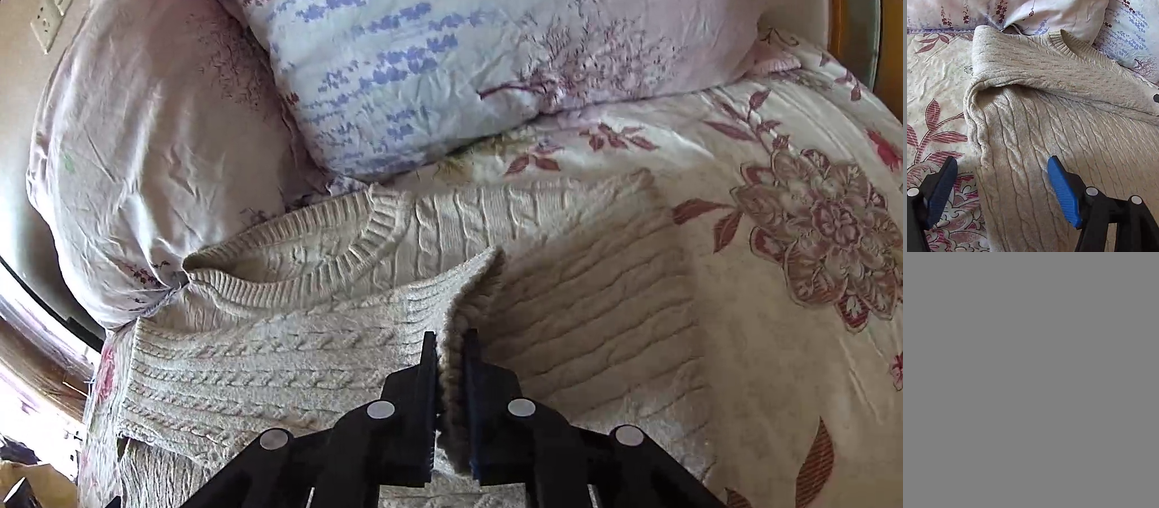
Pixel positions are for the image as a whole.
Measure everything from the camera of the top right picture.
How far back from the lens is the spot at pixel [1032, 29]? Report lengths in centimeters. It's roughly 28.0 centimeters from the lens.
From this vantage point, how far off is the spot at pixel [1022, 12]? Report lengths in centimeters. The spot at pixel [1022, 12] sits about 24.0 centimeters away.
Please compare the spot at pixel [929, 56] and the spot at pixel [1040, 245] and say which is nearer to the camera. The spot at pixel [1040, 245], by the look of it.
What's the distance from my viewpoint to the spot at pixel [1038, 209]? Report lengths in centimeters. Its depth is about 10.9 centimeters.
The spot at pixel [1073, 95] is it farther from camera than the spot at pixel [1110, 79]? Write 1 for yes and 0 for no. 0
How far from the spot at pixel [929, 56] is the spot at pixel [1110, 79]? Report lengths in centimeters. About 29.7 centimeters apart.
